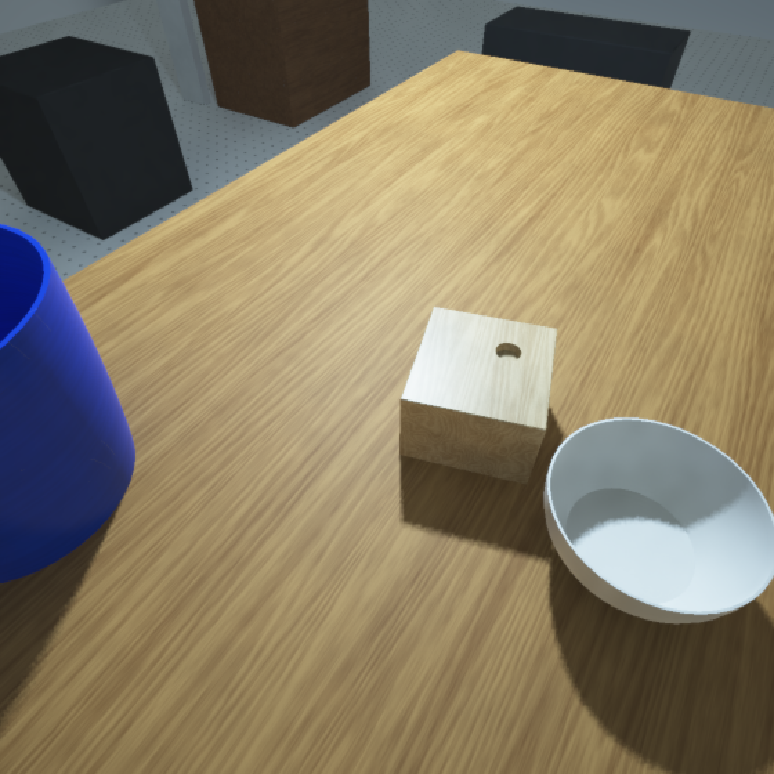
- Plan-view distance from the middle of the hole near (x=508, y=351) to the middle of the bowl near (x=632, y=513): 11 centimeters
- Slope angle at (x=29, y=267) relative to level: 89°
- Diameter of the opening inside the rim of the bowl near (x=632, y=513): 9 centimeters
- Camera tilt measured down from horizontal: 48°
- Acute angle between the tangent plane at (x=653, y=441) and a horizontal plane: 79°
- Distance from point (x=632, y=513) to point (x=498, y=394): 9 centimeters
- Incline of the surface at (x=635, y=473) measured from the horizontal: 52°
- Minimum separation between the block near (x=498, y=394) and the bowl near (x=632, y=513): 1 centimeter
